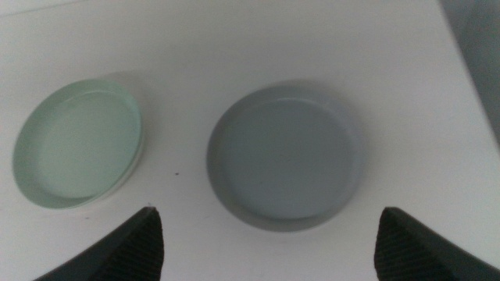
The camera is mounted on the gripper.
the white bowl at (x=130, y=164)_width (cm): 17.9
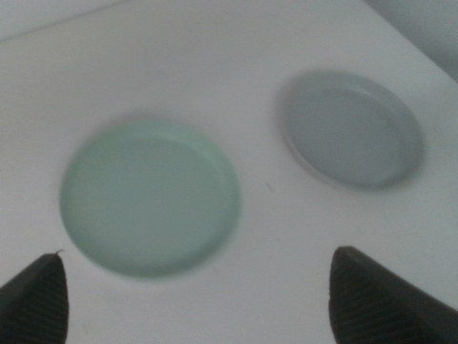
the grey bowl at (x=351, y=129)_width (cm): 19.2
